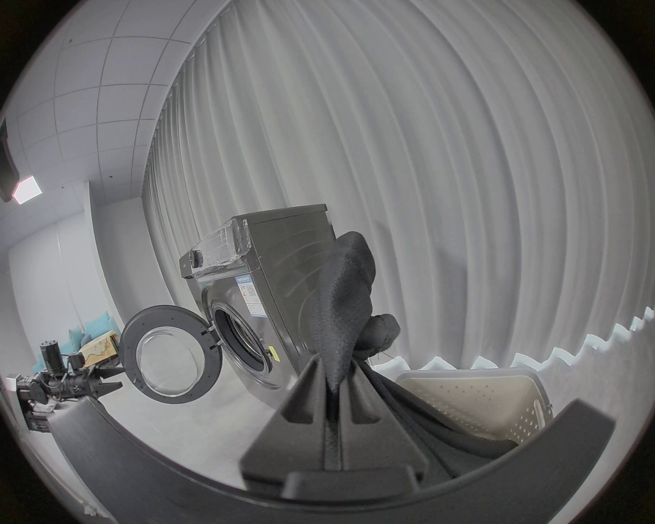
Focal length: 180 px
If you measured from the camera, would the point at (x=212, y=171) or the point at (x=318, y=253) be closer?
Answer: point at (x=318, y=253)
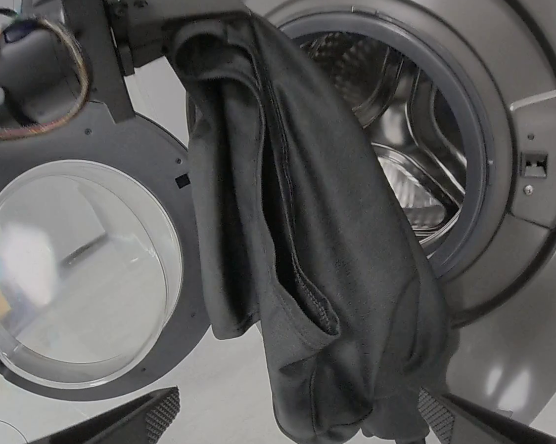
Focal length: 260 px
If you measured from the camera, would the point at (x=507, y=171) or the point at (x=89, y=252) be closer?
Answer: point at (x=507, y=171)
